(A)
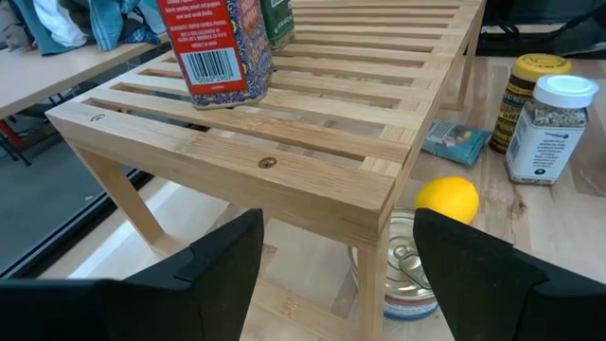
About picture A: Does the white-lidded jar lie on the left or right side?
right
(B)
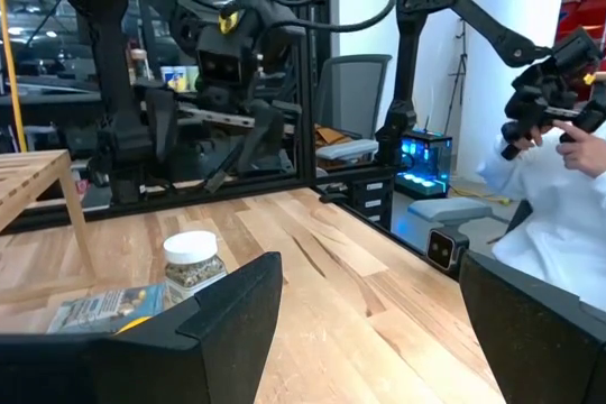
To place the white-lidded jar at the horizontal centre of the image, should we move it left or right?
right
